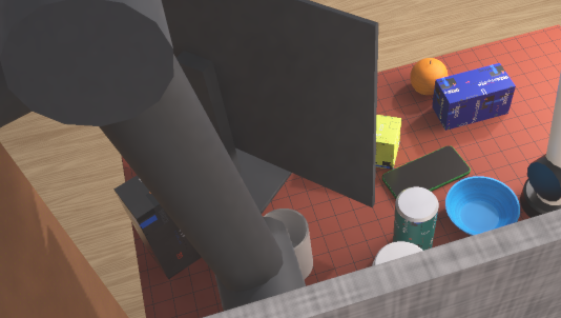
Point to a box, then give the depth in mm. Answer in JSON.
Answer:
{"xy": [156, 229], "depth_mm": 949}

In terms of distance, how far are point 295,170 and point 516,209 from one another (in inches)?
14.83

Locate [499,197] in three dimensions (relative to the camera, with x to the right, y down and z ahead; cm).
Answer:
(37.9, 6.6, 106.1)

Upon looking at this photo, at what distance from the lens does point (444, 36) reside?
8.437 ft

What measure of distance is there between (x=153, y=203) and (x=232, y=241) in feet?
0.976

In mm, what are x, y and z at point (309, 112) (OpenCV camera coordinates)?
(42, -68, 914)

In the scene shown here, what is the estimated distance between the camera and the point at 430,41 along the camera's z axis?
100.83 inches

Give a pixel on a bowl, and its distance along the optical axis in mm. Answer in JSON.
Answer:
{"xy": [481, 204], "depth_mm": 1070}

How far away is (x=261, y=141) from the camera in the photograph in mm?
1052

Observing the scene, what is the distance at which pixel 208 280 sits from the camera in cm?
104.2

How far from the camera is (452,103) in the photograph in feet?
3.713

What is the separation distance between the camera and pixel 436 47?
2.534 meters

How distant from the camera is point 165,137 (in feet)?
1.703

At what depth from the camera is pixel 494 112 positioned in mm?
1182

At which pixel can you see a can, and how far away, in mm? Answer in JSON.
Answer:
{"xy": [415, 217], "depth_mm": 931}
